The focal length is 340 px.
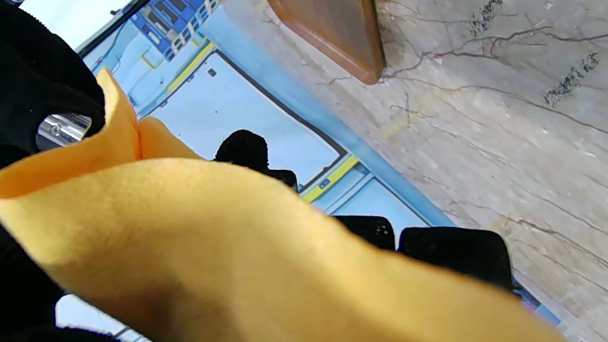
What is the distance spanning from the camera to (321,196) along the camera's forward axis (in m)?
0.575

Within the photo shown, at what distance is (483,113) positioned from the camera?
26.1 cm

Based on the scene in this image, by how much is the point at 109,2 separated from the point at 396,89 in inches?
38.83

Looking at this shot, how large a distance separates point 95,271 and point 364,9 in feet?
0.897

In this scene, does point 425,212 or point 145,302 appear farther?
point 425,212

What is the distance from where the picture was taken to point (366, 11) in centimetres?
27.8

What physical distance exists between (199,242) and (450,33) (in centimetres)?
22.5

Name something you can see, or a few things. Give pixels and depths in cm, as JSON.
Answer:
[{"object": "cloth", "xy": [234, 252], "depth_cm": 6.9}]

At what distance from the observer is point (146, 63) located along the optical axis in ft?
3.073

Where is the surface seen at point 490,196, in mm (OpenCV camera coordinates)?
(177, 25, 345)

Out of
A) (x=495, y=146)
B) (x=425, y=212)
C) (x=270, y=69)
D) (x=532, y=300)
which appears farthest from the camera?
(x=270, y=69)

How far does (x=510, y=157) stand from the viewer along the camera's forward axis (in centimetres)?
27.2

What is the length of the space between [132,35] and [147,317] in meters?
1.105

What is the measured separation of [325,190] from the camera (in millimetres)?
578

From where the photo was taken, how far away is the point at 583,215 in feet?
0.804

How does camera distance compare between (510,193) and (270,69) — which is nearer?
(510,193)

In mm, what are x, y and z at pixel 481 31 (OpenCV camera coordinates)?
(102, -81, 209)

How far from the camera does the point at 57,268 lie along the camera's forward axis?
6.2 centimetres
